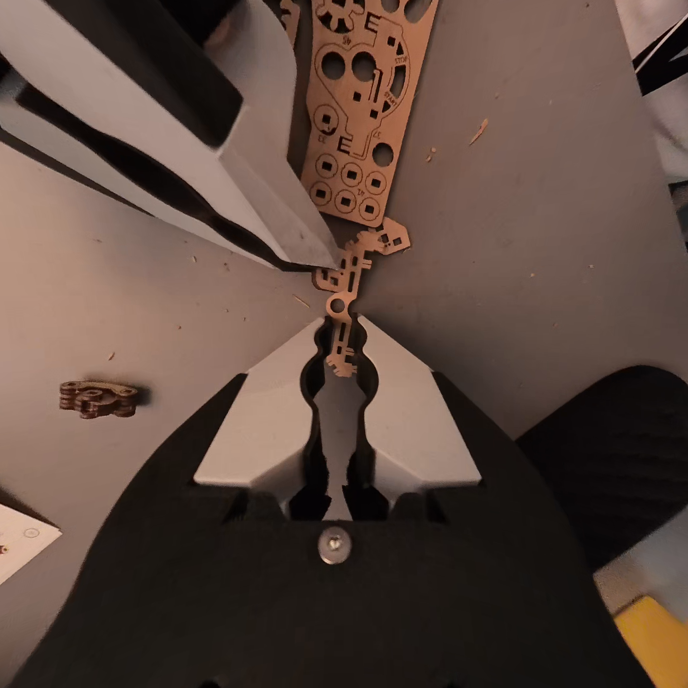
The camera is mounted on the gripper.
Give me the depth of the thin slotted wooden strip at (339, 306). Approximately 156 mm
Work out how far the flat laser-cut wooden sheet at (357, 111) is from the camera's viewpoint. Approximately 133 mm
Seen from the camera, which is farther off, the grey table at (521, 260) or the small assembled wooden block at (100, 400)? The grey table
Say whether the point at (573, 164) sits closer to the lens than the point at (316, 42) does. No
What depth would a depth sensor at the camera report for the white card at (22, 536)? Approximately 156 mm
Tell me the distance from the camera to the point at (123, 151). Approximately 81 mm
